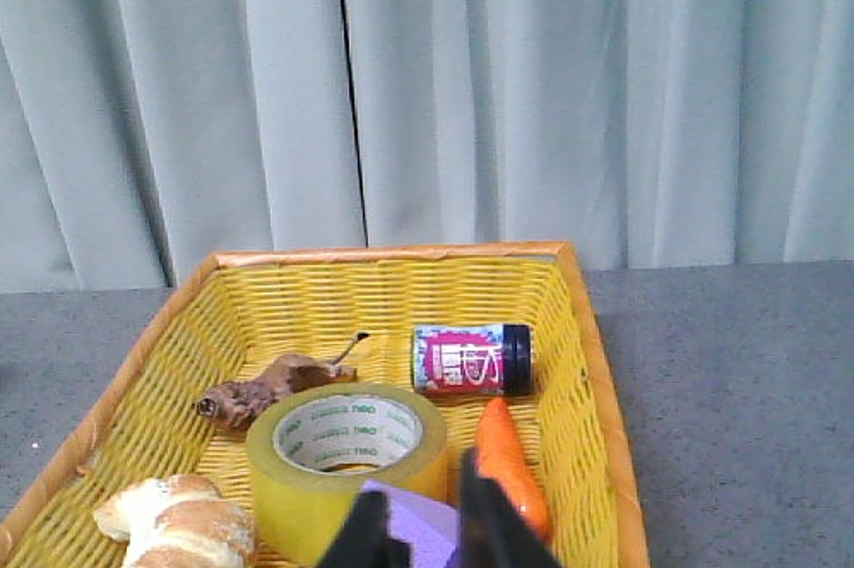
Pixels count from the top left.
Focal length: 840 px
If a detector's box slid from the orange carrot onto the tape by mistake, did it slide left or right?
Left.

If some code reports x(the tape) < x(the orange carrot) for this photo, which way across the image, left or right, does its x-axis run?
Right.

